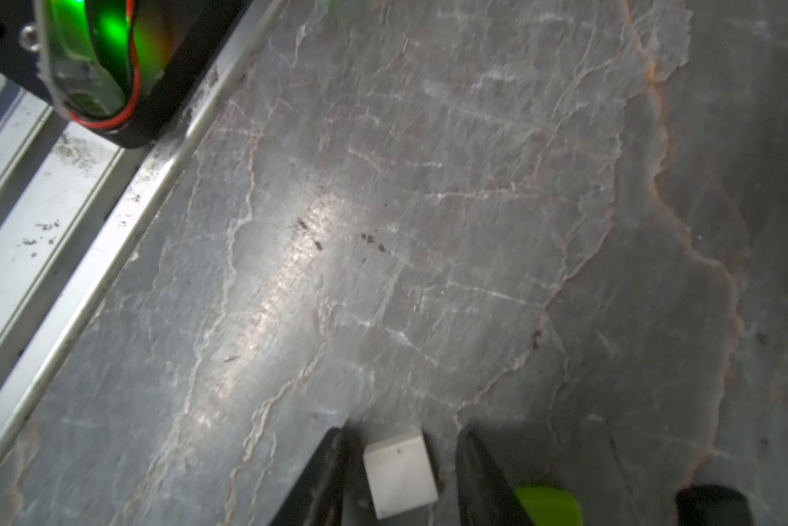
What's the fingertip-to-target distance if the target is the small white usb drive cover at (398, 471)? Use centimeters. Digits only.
0.7
